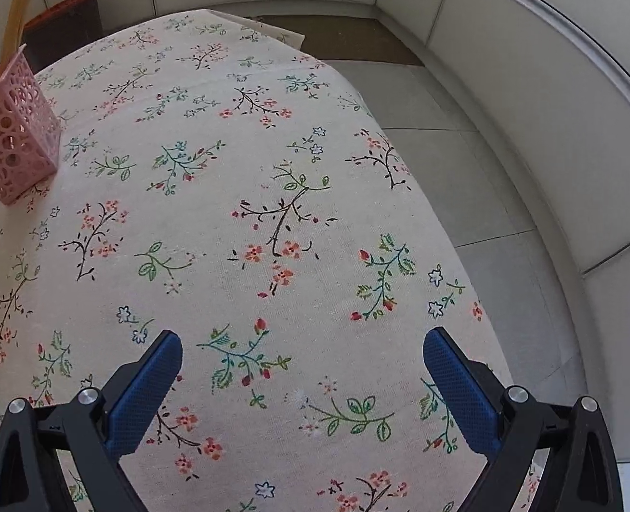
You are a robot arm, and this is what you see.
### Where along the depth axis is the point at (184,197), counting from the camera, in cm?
Close to 16.5 cm.

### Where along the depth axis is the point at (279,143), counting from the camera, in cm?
Close to 19.2 cm.

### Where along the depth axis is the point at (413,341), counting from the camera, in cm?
Close to 14.5 cm.

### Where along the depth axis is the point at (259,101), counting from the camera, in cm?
Close to 21.0 cm.

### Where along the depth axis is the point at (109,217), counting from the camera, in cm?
Close to 15.4 cm.

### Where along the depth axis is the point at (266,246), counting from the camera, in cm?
Close to 15.8 cm.

